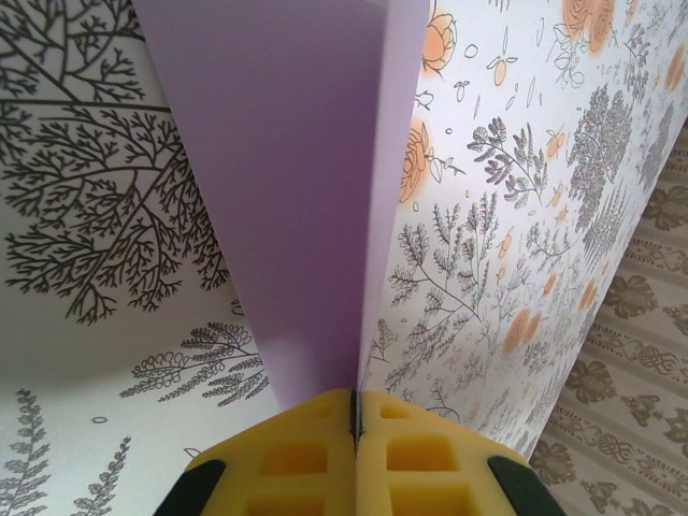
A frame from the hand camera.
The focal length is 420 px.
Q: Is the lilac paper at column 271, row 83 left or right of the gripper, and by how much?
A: Relative to the jaws, the side-to-side position of the lilac paper at column 271, row 83 is 16 mm left.
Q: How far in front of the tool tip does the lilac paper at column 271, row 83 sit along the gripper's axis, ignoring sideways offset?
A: For the fingertips to be even with the lilac paper at column 271, row 83, the arm must advance 17 mm.
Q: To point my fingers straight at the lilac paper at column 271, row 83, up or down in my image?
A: To aim directly at the lilac paper at column 271, row 83, the end effector must shift, in its own camera frame, up.
